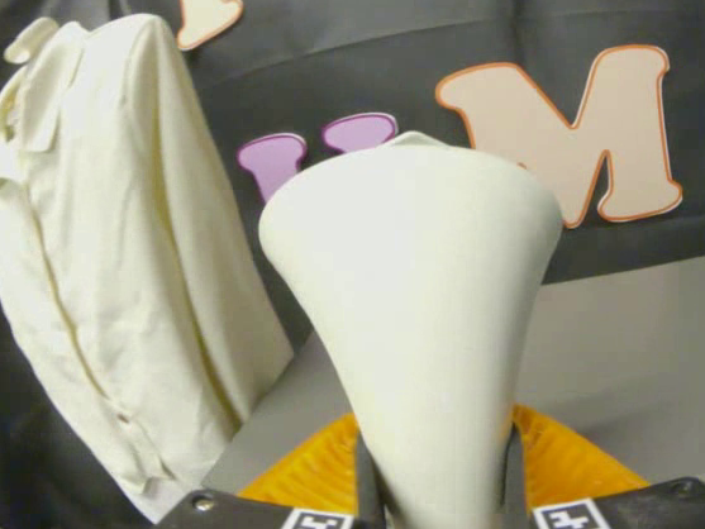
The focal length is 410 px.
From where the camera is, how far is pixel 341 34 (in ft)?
1.866

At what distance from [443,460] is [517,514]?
0.093ft

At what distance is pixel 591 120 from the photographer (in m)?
0.504

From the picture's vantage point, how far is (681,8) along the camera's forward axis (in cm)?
35.0

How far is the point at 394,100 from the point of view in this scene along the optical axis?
1.951 feet

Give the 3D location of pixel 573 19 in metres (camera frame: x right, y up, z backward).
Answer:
(0.311, 0.425, -0.437)

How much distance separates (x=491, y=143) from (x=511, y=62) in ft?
0.501

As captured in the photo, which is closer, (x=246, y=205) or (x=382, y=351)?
(x=382, y=351)

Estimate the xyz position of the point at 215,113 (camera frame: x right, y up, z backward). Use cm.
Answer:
(-27.9, 31.8, -70.5)

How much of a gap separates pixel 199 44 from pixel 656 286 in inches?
35.69

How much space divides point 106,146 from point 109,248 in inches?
3.44

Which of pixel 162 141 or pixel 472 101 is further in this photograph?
pixel 472 101

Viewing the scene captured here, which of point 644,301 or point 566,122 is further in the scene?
point 566,122

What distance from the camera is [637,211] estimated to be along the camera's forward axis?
1.770 feet

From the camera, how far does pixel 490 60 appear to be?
517 mm

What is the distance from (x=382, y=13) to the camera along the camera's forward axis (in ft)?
1.744

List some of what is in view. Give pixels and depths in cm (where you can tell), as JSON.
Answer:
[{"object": "grey table", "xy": [701, 360]}, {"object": "cream garment steamer", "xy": [417, 309]}, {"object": "cream shirt", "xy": [113, 258], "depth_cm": 28.0}]

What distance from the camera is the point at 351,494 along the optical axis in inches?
3.33
